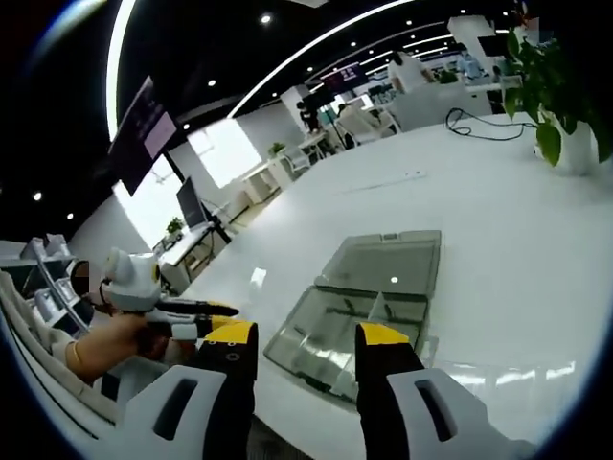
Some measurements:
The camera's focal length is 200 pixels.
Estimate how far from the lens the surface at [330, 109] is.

3.27 metres

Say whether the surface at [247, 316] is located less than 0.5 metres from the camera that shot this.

yes

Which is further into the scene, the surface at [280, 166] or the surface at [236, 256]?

the surface at [280, 166]

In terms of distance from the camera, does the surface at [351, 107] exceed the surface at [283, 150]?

no

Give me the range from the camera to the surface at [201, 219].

0.85 metres

